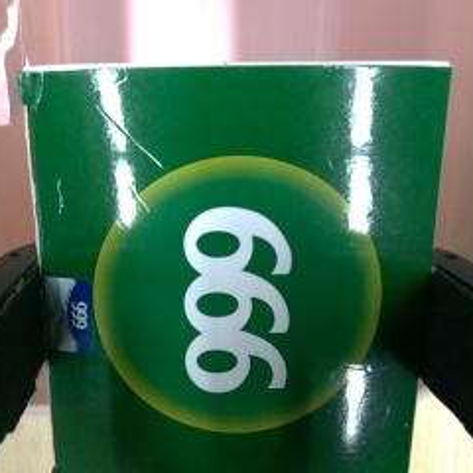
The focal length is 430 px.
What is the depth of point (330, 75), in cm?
6.9
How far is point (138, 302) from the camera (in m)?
0.078
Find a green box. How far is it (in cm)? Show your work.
Pixel: (237, 180)
Endpoints: (42, 268), (430, 268)
Size in the image = 430 - 42 = 388 px
Real size ~ 7.1 cm
Depth = focal length * real size / size in the image = 430 * 7.1 / 388 = 7.9 cm
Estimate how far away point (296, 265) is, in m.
0.076
